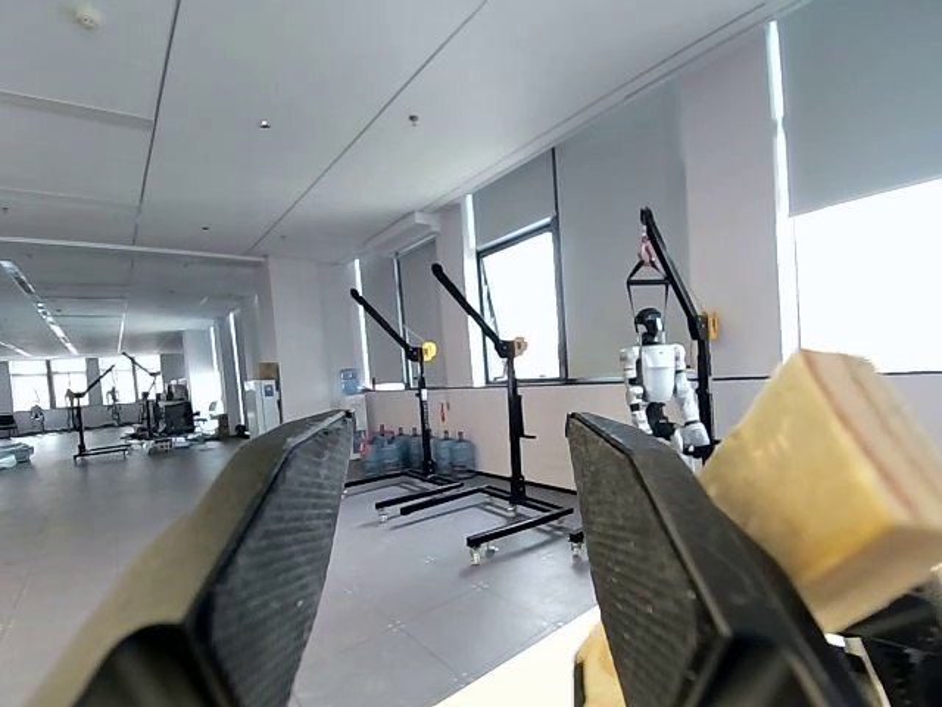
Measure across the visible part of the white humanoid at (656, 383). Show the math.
Real size ≈ 28.9 cm
Opposite edges: (625, 392), (686, 375)
Apparent size = √((686 − 625)² + (392 − 375)²) = 63 px
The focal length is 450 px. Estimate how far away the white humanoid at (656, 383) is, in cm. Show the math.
Depth = focal length × real size ÷ apparent size = 450 × 28.9 ÷ 63 = 206.4 cm
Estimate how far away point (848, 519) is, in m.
0.068
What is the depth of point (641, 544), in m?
0.068
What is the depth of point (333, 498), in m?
0.090
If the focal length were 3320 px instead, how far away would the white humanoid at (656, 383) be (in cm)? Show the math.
Depth = focal length × real size ÷ apparent size = 3320 × 28.9 ÷ 63 = 1523.0 cm
